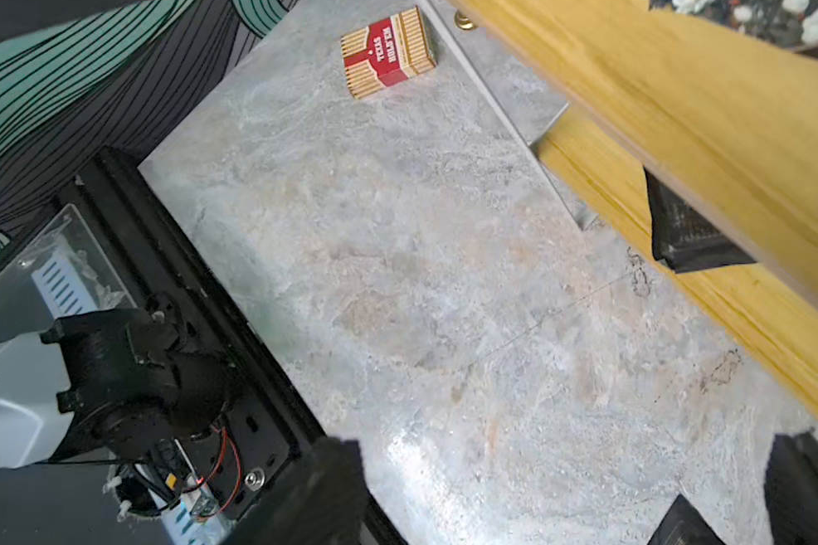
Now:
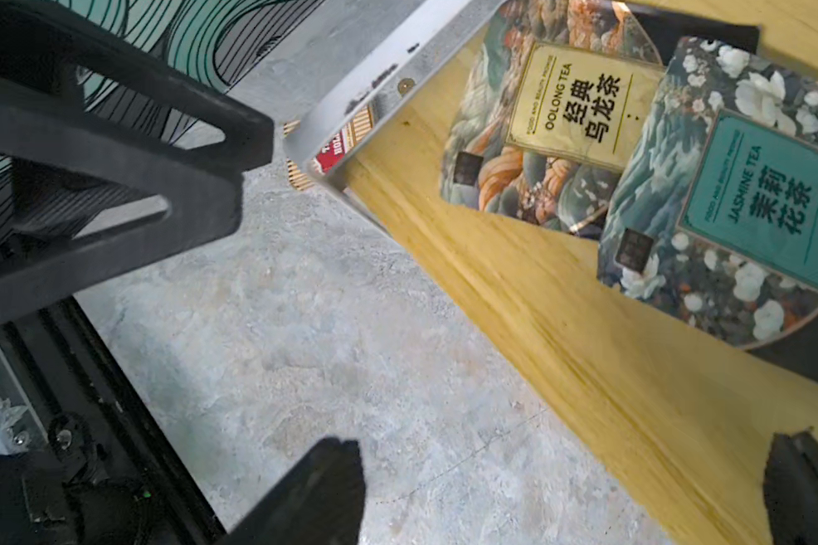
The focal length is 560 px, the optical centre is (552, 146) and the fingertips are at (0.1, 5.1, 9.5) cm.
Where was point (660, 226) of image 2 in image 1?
out of view
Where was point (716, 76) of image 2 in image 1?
out of view
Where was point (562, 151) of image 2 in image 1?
out of view
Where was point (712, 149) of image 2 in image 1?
out of view
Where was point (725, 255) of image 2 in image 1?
out of view
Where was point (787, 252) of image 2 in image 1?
out of view
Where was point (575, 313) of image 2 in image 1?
[628, 44]
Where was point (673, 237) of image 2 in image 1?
out of view
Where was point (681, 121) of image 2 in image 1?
out of view
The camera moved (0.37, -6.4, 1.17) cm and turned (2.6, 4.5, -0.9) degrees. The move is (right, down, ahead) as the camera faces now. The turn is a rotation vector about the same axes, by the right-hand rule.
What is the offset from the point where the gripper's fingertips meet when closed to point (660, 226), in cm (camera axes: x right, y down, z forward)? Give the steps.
Same point in image 1: out of view, so can't triangulate
Depth by eye ≈ 15.6 cm
Right of the camera = (x - centre x) · depth / focal length = (660 - 552) · 15.6 / 560 = 3.0 cm
Down from the camera = (y - centre y) · depth / focal length = (226 - 146) · 15.6 / 560 = 2.2 cm
From the fingertips = (right, down, depth) - fingertips = (3.0, 2.2, 15.6) - (0.1, 5.1, 9.5) = (2.9, -2.9, 6.1) cm
Between the fingers? no
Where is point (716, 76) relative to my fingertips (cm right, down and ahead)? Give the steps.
Same point in image 1: out of view, so can't triangulate
Depth by eye ≈ 17.2 cm
Right of the camera ≈ 5.0 cm
Down from the camera ≈ -2.0 cm
From the fingertips = (right, down, depth) - fingertips = (5.0, -2.0, 17.2) - (0.1, 5.1, 9.5) = (4.9, -7.1, 7.7) cm
Between the fingers? no
